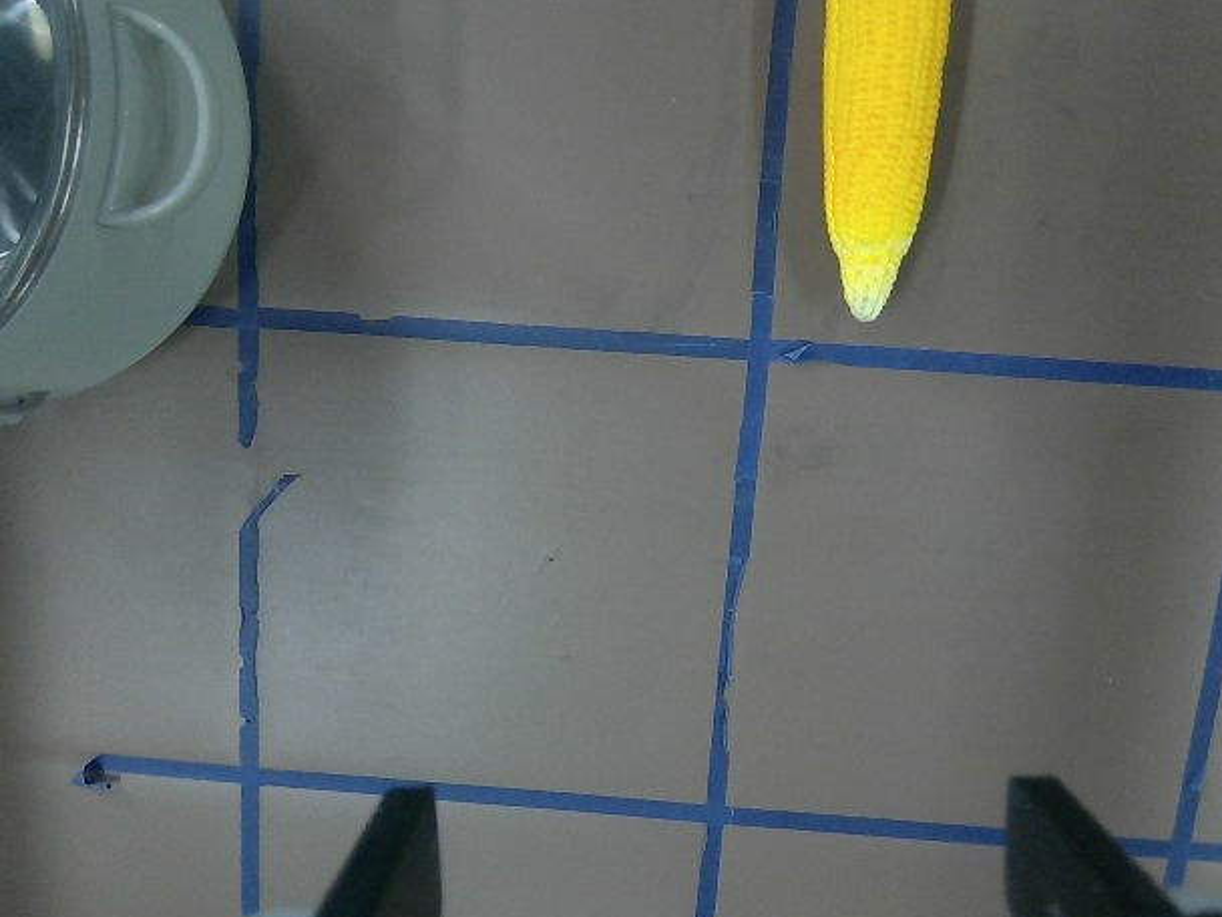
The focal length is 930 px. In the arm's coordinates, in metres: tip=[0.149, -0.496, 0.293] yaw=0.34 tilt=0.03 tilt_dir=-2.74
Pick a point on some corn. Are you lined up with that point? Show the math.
Corn: pixel (887, 27)
Where the gripper would land: (698, 522)
Gap right in the picture: about 0.077 m
Gap up in the picture: about 0.206 m
Picture right, in the arm's axes = (cos(yaw), sin(yaw)) = (cos(0.34), sin(0.34)) = (0.943, 0.333)
Picture up, in the arm's axes = (-sin(yaw), cos(yaw)) = (-0.333, 0.943)
Move = gap right * picture right + gap up * picture up = 0.077 * (0.943, 0.333) + 0.206 * (-0.333, 0.943) = (0.004, 0.220) m
New position = tip + move = (0.149, -0.496) + (0.004, 0.220) = (0.153, -0.276) m
Length of the move = sqrt(0.004^2 + 0.220^2) = 0.220 m
Lined up (within 0.02 m)? 0.220 >= 0.02, so no
